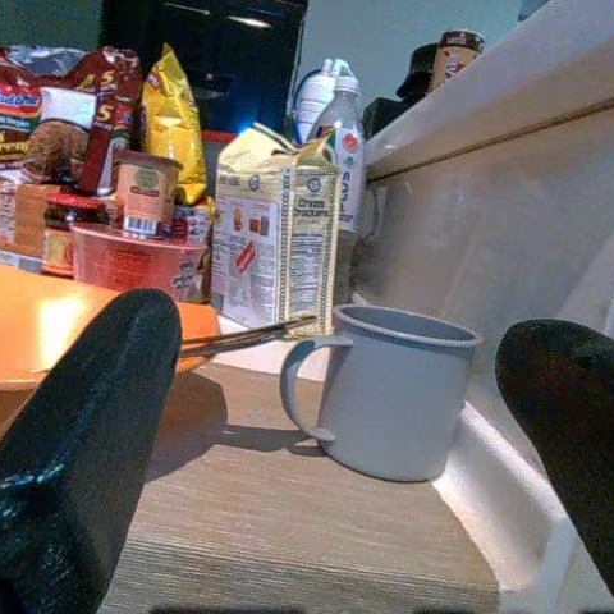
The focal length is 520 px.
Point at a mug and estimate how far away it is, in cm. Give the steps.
Position in the image: (392, 406)
Edges: (284, 360), (458, 413)
Apparent size = sqrt((458 - 284)^2 + (413 - 360)^2) = 182 px
Actual size: about 9.8 cm
Distance from the camera = focal length * actual size / apparent size = 520 * 9.8 / 182 = 28.0 cm
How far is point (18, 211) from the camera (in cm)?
58.8
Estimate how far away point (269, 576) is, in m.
0.20
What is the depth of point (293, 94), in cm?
77.2
